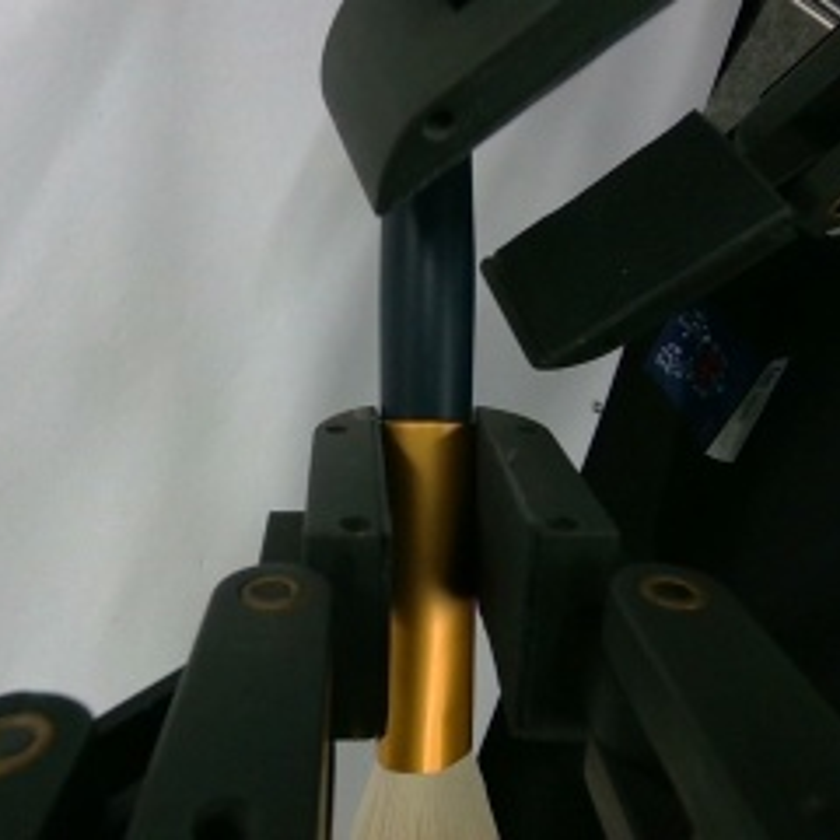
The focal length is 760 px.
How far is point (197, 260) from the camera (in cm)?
16.5
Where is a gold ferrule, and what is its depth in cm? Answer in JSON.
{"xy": [428, 446], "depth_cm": 8.9}
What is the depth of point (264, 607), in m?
0.06
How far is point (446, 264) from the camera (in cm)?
9.1
